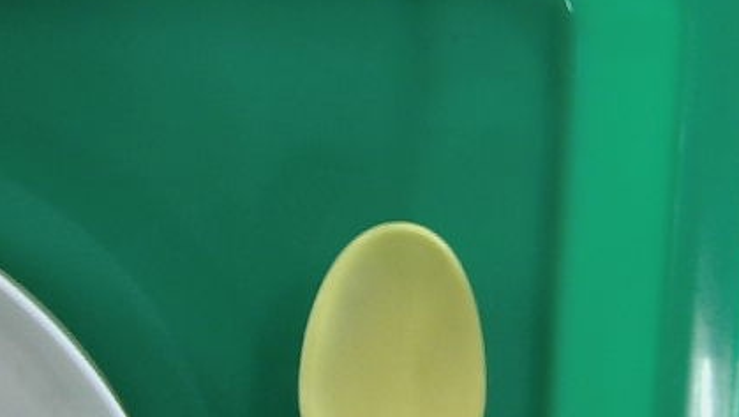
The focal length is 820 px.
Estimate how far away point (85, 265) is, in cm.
16.4
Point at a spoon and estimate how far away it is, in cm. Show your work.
Position in the image: (392, 359)
Edges: (300, 383), (484, 383)
Span in the image = 484 - 300 = 184 px
True span ~ 3.3 cm
Depth = focal length * true span / span in the image = 820 * 3.3 / 184 = 14.7 cm
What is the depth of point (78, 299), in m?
0.164
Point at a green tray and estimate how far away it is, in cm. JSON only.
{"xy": [152, 36], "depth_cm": 16.1}
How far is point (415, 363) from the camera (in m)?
0.148
